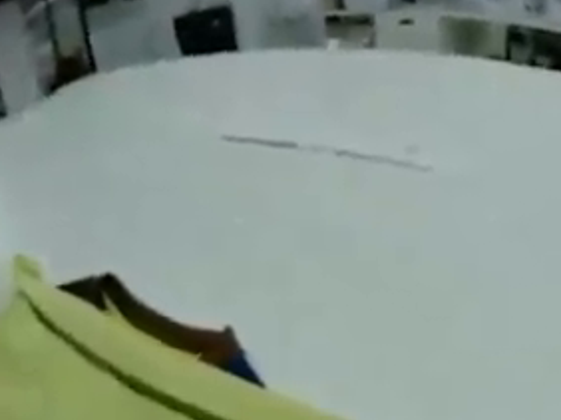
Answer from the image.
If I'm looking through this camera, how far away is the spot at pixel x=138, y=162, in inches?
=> 22.3 inches
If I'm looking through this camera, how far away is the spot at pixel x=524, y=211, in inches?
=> 12.2 inches
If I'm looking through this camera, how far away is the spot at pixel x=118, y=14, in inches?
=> 207.6 inches
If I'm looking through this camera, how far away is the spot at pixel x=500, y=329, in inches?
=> 8.3 inches
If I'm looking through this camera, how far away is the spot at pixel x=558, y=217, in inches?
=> 11.7 inches
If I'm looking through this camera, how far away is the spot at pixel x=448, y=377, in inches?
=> 7.6 inches
